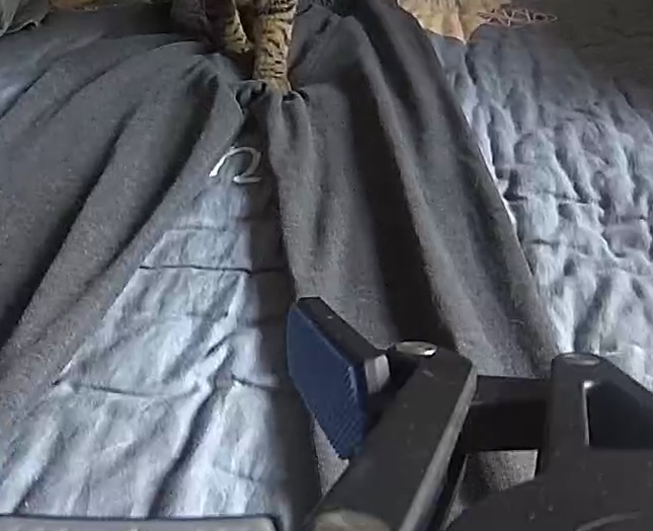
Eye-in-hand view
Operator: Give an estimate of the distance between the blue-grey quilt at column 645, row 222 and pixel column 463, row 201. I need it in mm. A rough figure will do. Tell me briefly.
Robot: It's about 143 mm.
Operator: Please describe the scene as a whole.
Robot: A crinkled blue-grey quilt is partly covered by a dark grey cloth lying in folds, with a thin, pale, curved item resting between the folds. The striped and spotted legs of a cat are visible at the top edge. In the foreground are the black parts of a gripper, one of which carries a ridged blue pad.
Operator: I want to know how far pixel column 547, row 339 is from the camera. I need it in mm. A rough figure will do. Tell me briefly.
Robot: Depth: 433 mm.
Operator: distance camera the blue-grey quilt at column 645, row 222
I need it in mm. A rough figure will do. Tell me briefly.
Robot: That's 531 mm.
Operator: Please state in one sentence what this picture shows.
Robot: The picture shows a black gripper with a blue pad above a blue-grey quilt and a dark grey cloth, with the patterned legs of a cat visible at the top.
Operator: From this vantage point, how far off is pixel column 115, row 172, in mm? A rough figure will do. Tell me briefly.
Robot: Roughly 538 mm from the viewpoint.
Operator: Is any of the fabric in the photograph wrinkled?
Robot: Yes, the fabric is wrinkled.
